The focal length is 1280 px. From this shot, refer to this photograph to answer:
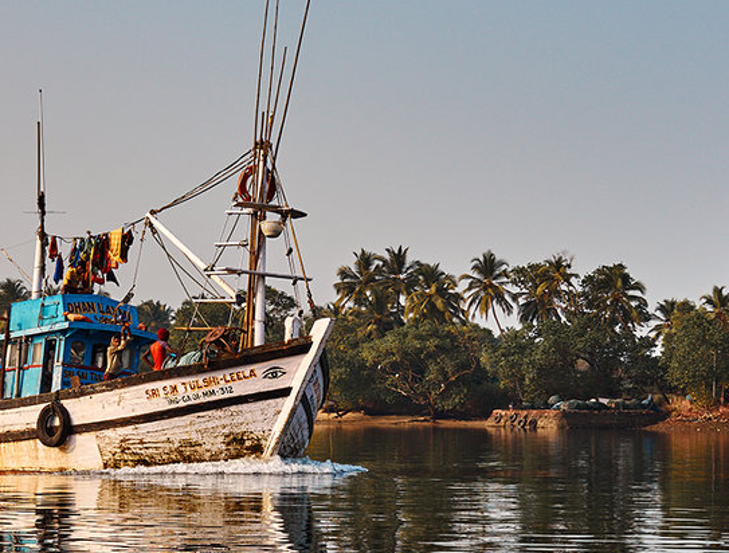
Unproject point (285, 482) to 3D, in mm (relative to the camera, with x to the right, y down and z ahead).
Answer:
(-2048, 5363, 33506)

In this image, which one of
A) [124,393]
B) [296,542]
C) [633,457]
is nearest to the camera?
[296,542]

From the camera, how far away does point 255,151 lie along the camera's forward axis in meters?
40.4

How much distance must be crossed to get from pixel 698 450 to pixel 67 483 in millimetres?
37487

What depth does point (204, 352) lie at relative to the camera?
3650 centimetres

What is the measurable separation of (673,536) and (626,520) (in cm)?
317

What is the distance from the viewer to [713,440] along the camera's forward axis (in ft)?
248

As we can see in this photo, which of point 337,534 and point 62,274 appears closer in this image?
point 337,534

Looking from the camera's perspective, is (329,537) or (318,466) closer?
(329,537)

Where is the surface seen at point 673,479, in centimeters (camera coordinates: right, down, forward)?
(944, 623, 3870)

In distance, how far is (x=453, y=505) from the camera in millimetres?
28635

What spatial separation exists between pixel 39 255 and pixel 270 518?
20.8m

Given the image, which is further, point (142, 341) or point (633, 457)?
point (633, 457)

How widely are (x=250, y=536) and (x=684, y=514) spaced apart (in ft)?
34.4

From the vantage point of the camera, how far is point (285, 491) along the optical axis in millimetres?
30268

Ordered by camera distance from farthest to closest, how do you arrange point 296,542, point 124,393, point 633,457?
point 633,457 → point 124,393 → point 296,542

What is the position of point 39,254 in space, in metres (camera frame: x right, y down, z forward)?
(-10.46, -0.71, 41.96)

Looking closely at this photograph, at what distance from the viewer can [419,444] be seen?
68714 mm

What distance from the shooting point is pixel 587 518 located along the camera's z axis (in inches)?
1014

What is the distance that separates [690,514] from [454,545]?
8347 mm

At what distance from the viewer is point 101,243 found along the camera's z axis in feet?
131

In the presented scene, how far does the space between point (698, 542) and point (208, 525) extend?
8356 millimetres

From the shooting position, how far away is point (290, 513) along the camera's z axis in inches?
981
